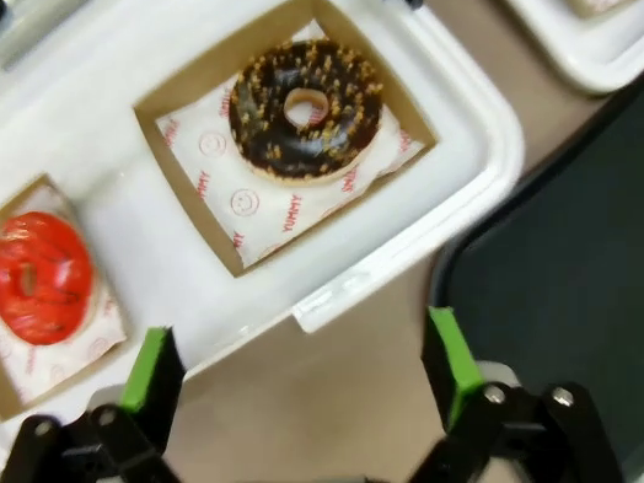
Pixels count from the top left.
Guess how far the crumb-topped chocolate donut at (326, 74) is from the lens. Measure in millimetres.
Depth: 255 mm.
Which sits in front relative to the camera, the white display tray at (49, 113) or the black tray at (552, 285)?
Looks like the black tray.
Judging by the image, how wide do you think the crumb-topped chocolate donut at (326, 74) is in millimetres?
I'd put it at 90 mm.
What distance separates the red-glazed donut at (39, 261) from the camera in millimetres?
Estimated at 263 mm.
